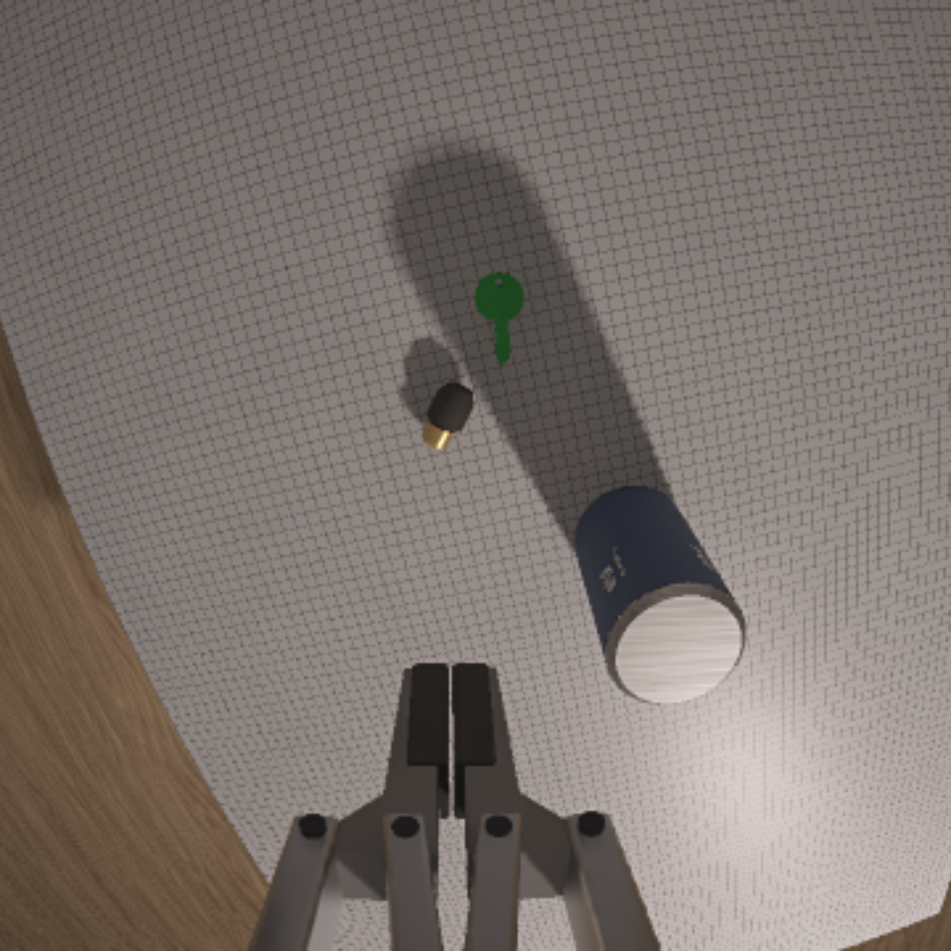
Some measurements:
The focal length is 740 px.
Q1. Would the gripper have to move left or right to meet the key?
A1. right

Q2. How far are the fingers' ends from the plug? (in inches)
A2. 9.3 inches

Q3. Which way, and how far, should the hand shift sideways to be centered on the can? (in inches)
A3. right 3.4 inches

